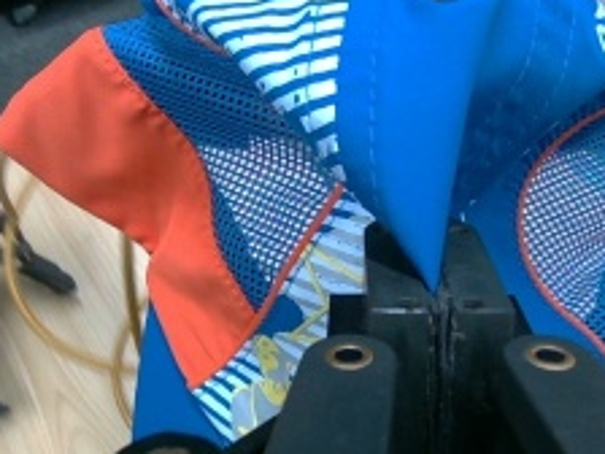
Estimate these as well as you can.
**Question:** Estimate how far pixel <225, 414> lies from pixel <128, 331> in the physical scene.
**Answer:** Approx. 33.8 centimeters.

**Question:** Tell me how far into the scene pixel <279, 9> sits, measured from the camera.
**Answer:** Approx. 10.4 centimeters.

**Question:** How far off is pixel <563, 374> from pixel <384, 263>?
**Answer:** Approx. 3.6 centimeters.

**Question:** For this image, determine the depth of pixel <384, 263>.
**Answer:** Approx. 9.5 centimeters.

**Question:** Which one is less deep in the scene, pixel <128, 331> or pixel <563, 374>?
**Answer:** Pixel <563, 374>.

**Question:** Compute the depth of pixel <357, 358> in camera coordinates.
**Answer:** Approx. 7.3 centimeters.

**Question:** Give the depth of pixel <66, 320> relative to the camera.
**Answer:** Approx. 46.1 centimeters.

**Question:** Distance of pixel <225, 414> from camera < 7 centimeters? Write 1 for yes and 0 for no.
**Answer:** 0

